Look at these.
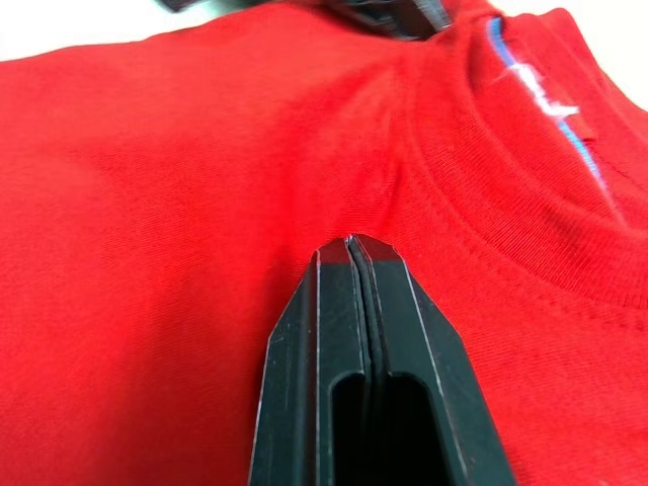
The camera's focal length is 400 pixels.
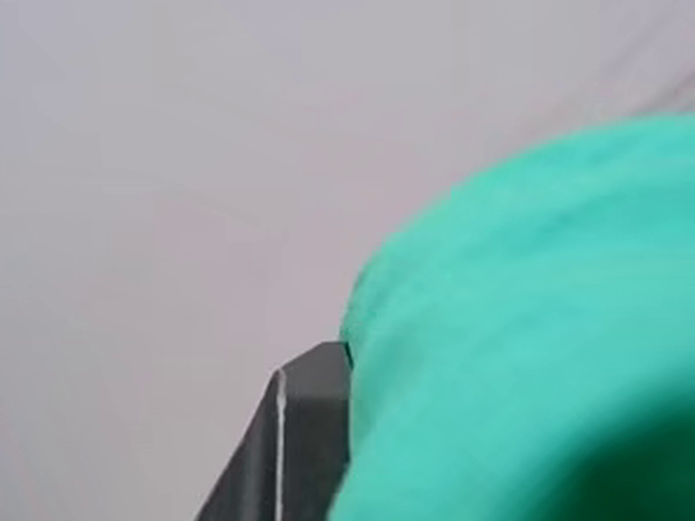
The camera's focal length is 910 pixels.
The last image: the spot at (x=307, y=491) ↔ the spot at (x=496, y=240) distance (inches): 1.0
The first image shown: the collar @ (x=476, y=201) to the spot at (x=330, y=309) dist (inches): 2.5
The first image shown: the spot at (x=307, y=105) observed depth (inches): 4.8
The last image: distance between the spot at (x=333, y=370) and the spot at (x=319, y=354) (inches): 0.2
